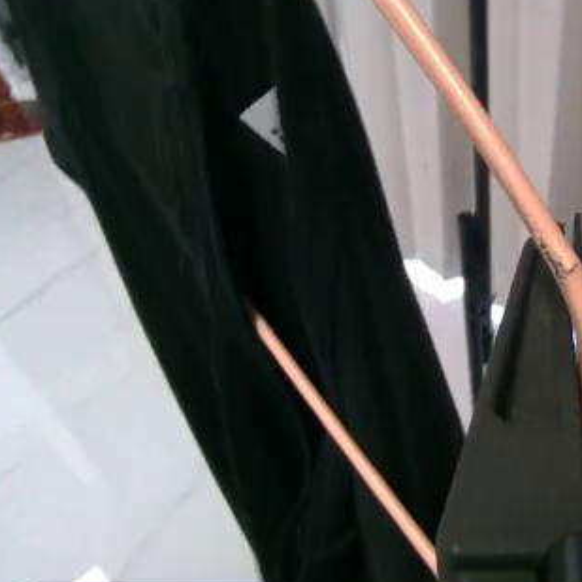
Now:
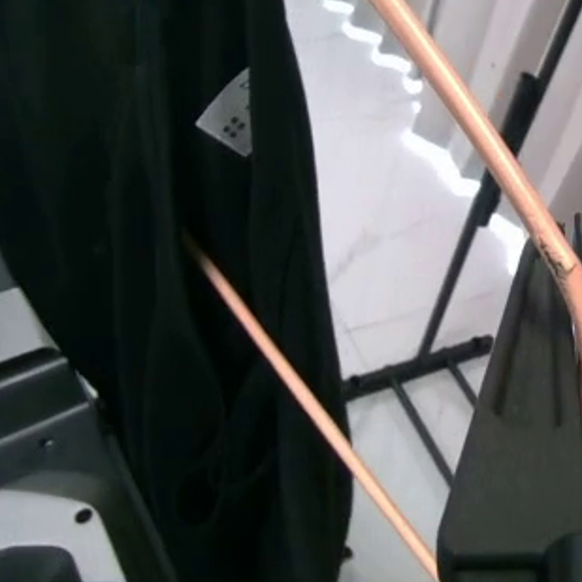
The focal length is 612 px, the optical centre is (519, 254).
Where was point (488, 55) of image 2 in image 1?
[416, 157]
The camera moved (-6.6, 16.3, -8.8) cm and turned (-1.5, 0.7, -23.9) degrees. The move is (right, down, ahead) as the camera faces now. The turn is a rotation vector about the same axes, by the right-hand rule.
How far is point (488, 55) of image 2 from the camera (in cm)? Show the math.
In image 1: (416, 157)
Lens distortion: small
Corrected for the turn = (416, 157) rotated by (1.5, -0.7, 23.9) degrees = (460, 106)
Shift in y = 106 - 55 = 51 px
Pixels from centre = 106 - 254 = -148 px
Depth = (focal length × move down - pixels from centre × move ahead) / shift = (612 × 16.3 - (-148) × (-8.8)) / 51 = (9975.6 - 1302.4) / 51 = 8673.2 / 51 = 170.1 cm
